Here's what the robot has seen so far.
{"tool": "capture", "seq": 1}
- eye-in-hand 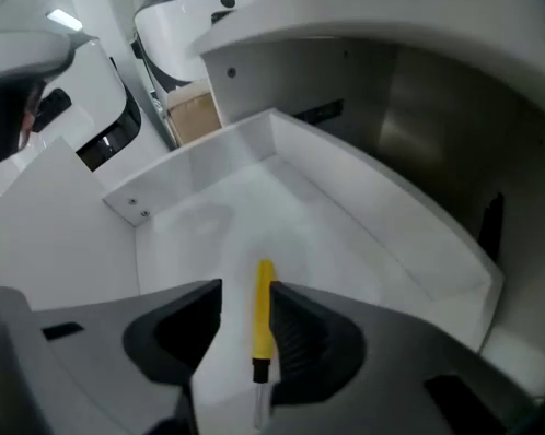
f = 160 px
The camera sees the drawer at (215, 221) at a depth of 21.0cm.
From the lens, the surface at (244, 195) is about 22.7cm away.
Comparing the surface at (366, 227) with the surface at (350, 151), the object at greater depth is the surface at (366, 227).
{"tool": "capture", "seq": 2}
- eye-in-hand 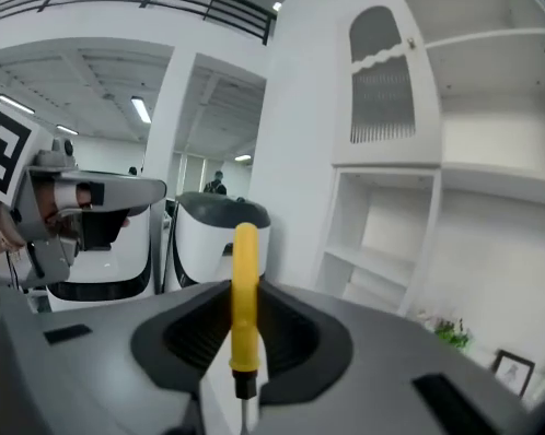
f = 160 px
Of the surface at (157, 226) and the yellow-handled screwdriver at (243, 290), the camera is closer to the yellow-handled screwdriver at (243, 290).
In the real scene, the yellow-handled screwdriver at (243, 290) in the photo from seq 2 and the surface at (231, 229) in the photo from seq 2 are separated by 67.5cm, point to point.
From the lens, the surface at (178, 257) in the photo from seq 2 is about 74.1cm away.
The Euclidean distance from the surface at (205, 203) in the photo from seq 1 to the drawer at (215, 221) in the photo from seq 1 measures 3.7cm.
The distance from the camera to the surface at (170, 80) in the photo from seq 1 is 38.4cm.
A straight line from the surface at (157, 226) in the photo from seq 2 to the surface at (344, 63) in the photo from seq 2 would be 156.4cm long.
